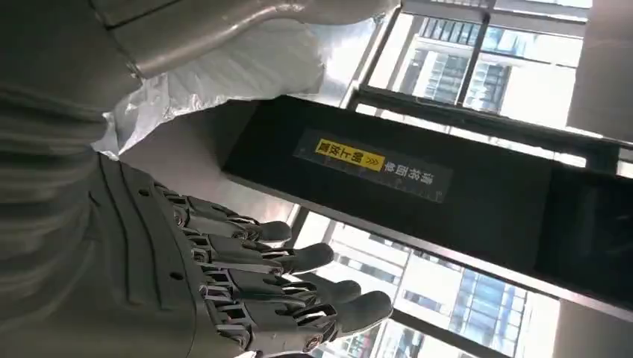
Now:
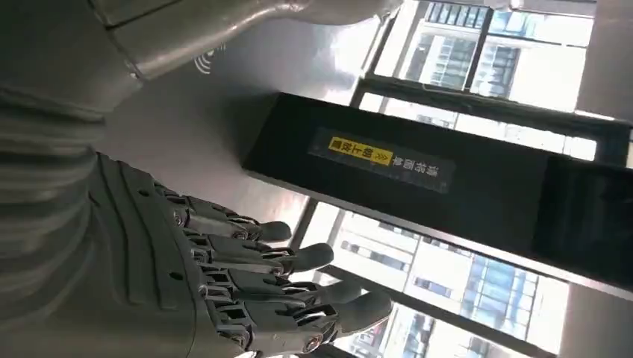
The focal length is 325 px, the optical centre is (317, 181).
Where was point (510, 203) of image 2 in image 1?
[511, 215]
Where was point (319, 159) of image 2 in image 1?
[306, 163]
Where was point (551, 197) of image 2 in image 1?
[555, 209]
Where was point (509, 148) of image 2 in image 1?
[510, 156]
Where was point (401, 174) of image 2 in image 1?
[393, 181]
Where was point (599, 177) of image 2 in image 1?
[605, 190]
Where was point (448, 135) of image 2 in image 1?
[445, 140]
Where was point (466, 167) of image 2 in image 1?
[463, 175]
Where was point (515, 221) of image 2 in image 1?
[516, 235]
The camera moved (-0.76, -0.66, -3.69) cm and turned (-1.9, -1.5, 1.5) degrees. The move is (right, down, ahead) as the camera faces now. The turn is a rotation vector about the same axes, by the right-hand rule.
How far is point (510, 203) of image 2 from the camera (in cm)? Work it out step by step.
In image 1: (511, 215)
Lens distortion: small
Without the rotation = (511, 215) rotated by (1.9, 1.5, -1.5) degrees = (523, 199)
Parallax in x = 523 - 510 = 13 px
Pixels from centre = 523 - 317 = 206 px
Depth = (focal length × move right - pixels from centre × move ahead) / parallax = (325 × (-0.76) - 206 × (-3.69)) / 13 = (-247 - (-760.14)) / 13 = 513.14 / 13 = 39.5 cm
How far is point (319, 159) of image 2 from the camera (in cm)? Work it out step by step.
In image 1: (306, 163)
Lens distortion: small
Without the rotation = (306, 163) rotated by (1.9, 1.5, -1.5) degrees = (314, 152)
Parallax in y = 152 - 159 = -7 px, too small to triangulate
Estimated depth ≈ 47.9 cm
